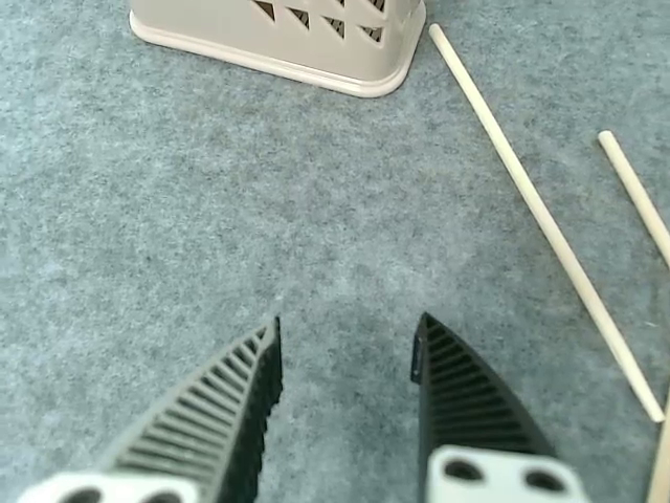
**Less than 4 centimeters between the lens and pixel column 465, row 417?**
No.

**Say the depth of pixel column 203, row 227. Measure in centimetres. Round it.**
21 centimeters.

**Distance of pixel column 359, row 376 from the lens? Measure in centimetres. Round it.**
18 centimeters.

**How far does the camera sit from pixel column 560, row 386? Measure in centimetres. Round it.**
18 centimeters.

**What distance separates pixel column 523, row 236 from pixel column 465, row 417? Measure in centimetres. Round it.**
13 centimeters.

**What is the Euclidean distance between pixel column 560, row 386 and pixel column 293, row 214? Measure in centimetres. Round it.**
13 centimeters.

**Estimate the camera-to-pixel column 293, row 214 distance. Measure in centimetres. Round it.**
21 centimeters.

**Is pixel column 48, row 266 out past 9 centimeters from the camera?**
Yes.

